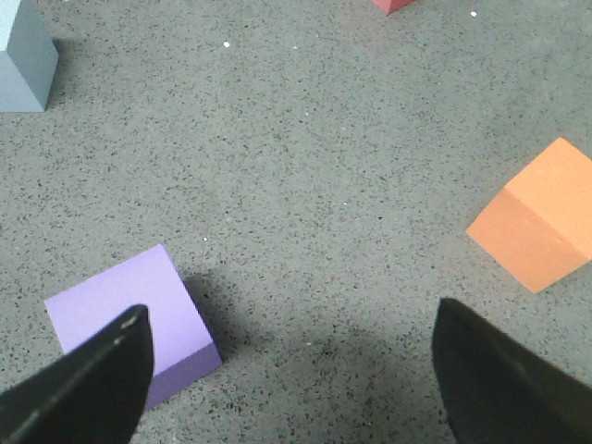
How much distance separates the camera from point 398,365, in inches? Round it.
11 in.
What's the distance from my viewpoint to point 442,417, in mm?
264 mm.
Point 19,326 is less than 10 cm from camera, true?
No.
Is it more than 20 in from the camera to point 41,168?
No.
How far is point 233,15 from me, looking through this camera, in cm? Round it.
41 cm.
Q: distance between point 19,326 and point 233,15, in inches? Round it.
12 in.
